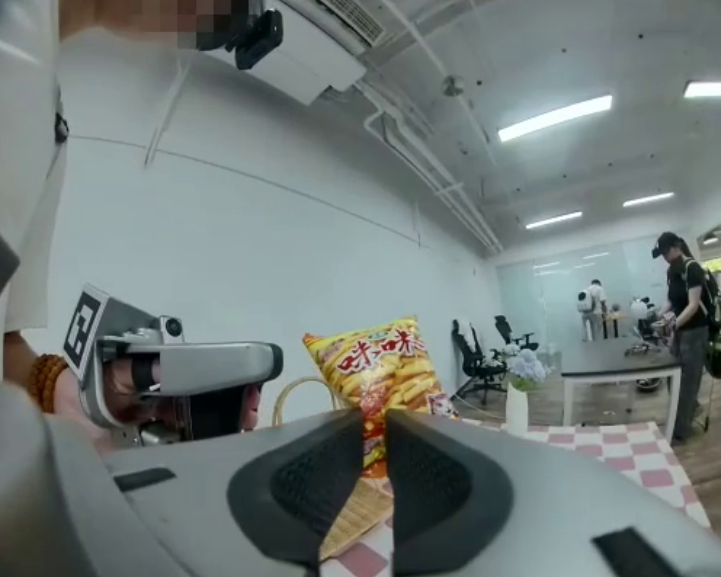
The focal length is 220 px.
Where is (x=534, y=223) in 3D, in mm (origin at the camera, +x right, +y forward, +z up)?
(3354, 3440, 1317)

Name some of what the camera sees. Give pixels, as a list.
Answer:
- bag [368, 364]

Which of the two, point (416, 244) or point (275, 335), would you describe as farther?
point (416, 244)

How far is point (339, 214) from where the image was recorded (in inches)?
65.28

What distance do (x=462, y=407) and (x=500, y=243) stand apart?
12.311 feet

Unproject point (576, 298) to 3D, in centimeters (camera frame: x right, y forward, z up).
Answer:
(438.4, 326.9, -16.9)

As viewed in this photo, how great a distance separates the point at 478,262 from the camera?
4.366 metres

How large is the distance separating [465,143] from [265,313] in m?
3.349

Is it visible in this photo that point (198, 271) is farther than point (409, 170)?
No

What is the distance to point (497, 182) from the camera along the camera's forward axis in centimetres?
345.3

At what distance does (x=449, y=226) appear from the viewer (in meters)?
3.390

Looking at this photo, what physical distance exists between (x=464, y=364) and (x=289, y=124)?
321.7cm

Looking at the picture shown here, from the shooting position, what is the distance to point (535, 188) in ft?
11.244

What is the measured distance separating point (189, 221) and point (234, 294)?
0.431 metres

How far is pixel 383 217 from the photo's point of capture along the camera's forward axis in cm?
206.7

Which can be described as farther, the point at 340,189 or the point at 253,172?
the point at 340,189

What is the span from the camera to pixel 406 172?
8.590 ft

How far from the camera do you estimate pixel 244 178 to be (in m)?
1.157
